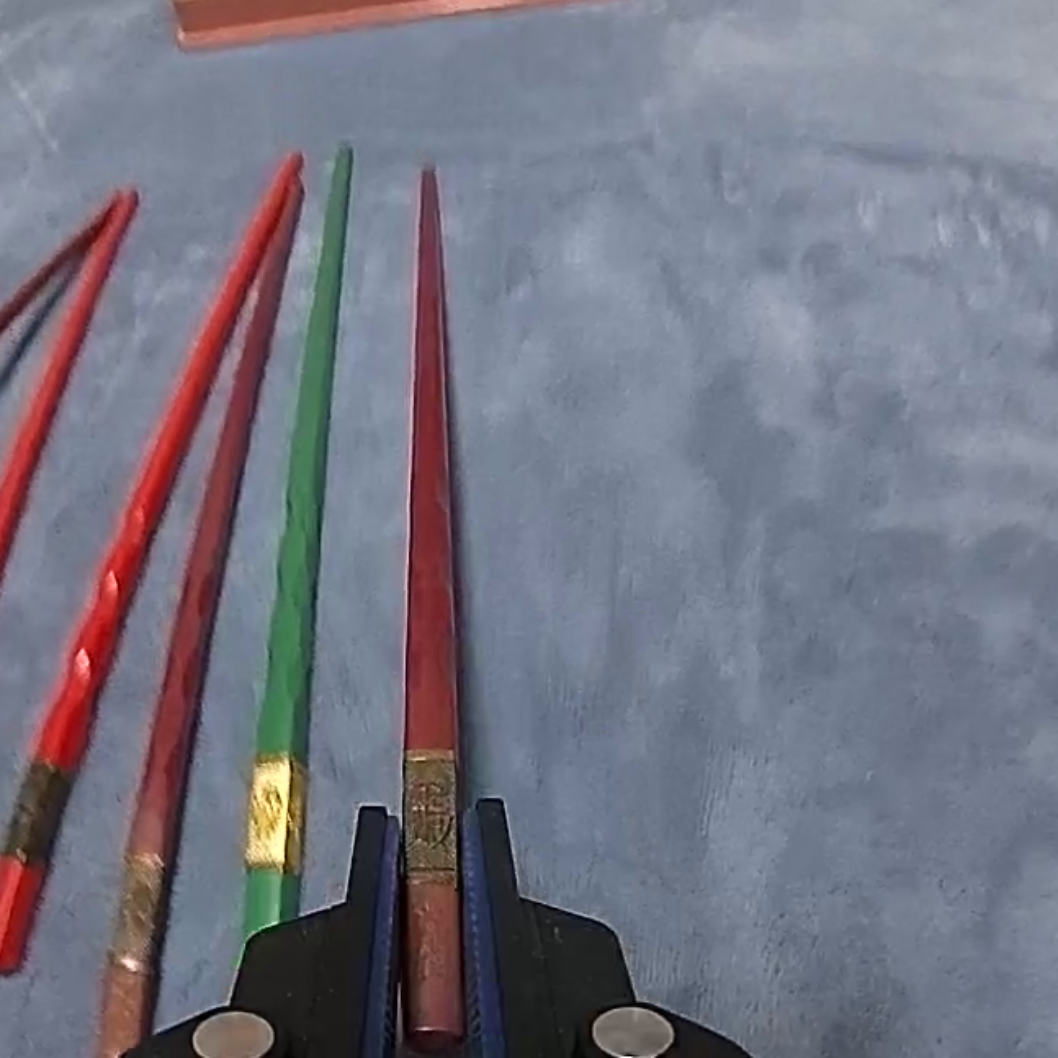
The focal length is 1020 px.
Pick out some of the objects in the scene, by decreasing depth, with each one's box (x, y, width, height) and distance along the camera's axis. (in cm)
green chopstick: [244, 146, 109, 793]; 16.8 cm
bright red chopstick: [402, 167, 62, 880]; 11.3 cm

